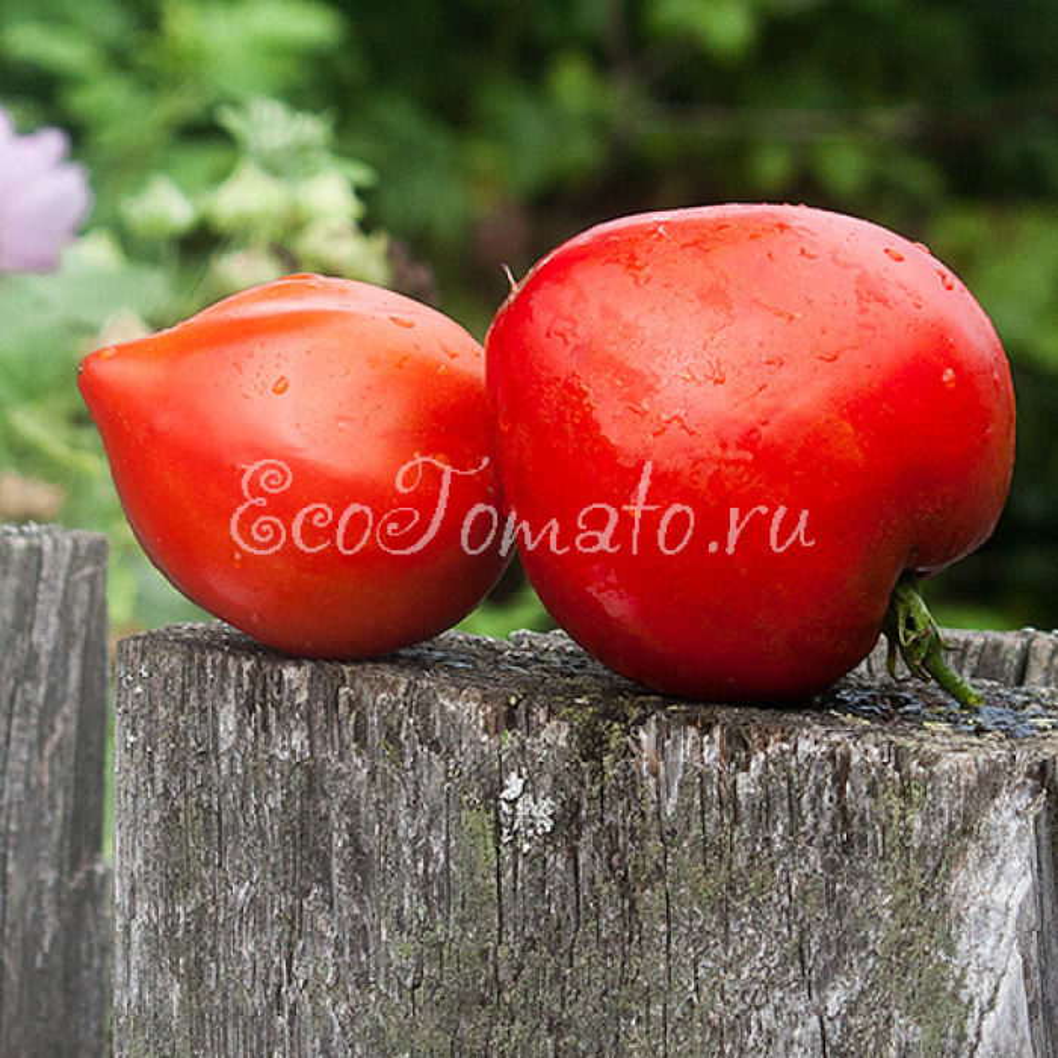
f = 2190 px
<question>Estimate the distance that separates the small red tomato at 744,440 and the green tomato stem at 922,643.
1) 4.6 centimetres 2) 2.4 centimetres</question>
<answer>1</answer>
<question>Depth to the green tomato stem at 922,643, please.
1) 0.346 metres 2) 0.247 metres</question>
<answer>1</answer>
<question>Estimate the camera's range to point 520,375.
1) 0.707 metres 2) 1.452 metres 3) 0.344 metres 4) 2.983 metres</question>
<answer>3</answer>
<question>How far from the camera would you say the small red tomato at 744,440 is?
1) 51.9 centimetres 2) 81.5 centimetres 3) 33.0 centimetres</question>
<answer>3</answer>
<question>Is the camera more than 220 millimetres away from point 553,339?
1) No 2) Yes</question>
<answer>2</answer>
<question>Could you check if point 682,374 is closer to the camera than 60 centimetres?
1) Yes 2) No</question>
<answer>1</answer>
